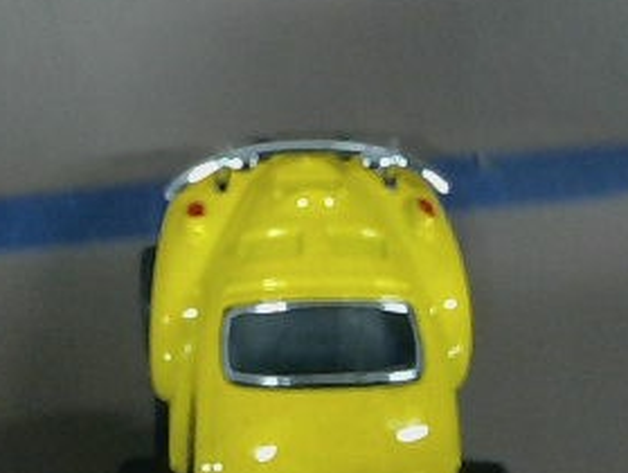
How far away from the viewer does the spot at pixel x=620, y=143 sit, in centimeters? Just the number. 18.1
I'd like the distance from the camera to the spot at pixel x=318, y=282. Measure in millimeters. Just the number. 146
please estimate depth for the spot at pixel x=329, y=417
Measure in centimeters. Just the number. 14.0
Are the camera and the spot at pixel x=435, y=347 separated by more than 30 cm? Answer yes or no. no
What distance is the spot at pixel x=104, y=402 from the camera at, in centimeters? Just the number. 18.2
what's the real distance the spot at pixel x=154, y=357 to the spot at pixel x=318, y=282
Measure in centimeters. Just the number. 2.7
